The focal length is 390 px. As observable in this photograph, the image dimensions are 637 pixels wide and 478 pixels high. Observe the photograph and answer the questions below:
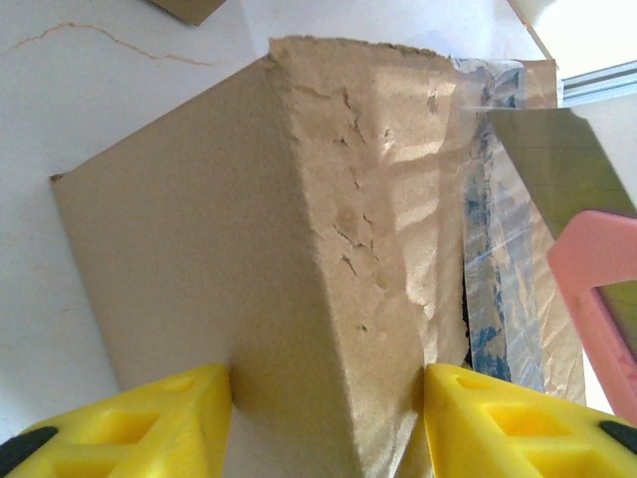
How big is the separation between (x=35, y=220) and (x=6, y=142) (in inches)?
1.30

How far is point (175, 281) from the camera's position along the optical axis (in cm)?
10.2

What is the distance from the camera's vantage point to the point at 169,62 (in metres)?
0.205

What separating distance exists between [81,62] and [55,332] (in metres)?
0.122

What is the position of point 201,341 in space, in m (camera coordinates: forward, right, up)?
(0.099, -0.030, -0.026)

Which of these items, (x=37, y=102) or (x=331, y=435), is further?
(x=37, y=102)

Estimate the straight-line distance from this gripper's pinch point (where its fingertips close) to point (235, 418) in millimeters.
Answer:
25

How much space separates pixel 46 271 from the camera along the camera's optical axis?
168 mm

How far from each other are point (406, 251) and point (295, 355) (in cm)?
3.2

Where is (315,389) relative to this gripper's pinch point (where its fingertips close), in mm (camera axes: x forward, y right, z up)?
(-19, -2, 6)

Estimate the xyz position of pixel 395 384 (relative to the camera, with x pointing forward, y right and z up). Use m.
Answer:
(0.080, 0.016, -0.030)

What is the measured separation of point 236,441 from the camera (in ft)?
0.327

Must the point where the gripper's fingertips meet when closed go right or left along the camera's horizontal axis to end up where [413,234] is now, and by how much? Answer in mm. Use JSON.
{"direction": "right", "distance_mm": 19}

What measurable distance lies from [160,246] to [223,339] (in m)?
0.031

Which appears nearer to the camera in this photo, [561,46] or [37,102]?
[37,102]

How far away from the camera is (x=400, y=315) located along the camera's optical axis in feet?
0.269

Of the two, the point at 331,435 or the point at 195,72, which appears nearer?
the point at 331,435

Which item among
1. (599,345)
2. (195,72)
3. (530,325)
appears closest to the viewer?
(599,345)

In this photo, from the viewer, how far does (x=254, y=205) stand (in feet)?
0.237

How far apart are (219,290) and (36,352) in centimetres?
13.2

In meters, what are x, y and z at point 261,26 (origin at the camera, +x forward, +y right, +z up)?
(0.245, -0.036, 0.134)

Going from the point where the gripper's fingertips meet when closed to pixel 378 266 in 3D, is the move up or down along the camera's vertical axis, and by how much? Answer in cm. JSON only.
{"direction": "up", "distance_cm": 2.9}

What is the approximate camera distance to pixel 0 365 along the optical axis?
15.8 centimetres

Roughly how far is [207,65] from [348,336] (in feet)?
0.659

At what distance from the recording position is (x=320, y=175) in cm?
6.7

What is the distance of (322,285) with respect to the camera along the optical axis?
0.067 meters

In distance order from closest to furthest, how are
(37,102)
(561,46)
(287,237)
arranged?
(287,237) → (37,102) → (561,46)
